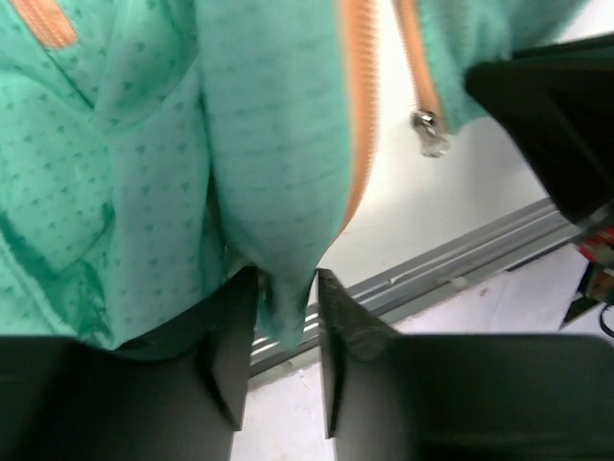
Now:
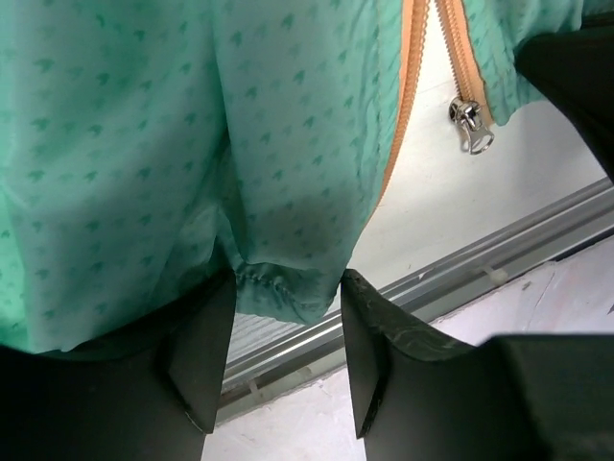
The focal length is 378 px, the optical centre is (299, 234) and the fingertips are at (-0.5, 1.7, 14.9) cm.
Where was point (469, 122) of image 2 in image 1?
[427, 129]
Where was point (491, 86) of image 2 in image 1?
[444, 101]
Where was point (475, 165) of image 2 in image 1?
[434, 169]
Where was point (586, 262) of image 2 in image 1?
[534, 274]
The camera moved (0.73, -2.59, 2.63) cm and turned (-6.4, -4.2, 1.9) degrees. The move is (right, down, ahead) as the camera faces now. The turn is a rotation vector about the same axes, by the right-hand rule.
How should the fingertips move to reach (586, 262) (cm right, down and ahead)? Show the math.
Match in image 1: (534, 274)
Lens distortion: small
Corrected for the turn = (534, 274) rotated by (6.4, 4.2, -1.9) degrees = (574, 224)
Parallax in y = 224 - 262 = -38 px
Pixels from centre = 224 - 234 = -10 px
Depth = (focal length × move down - pixels from centre × move ahead) / parallax = (378 × (-2.59) - (-10) × 2.63) / (-38) = (-979.02 - (-26.3)) / (-38) = -952.72 / (-38) = 25.1 cm
Right of the camera ≈ 19.3 cm
Down from the camera ≈ 1.9 cm
From the fingertips = (right, down, depth) - fingertips = (19.3, 1.9, 25.1) - (-0.5, 1.7, 14.9) = (19.8, 0.2, 10.2) cm
Is that point where the fingertips would close? no
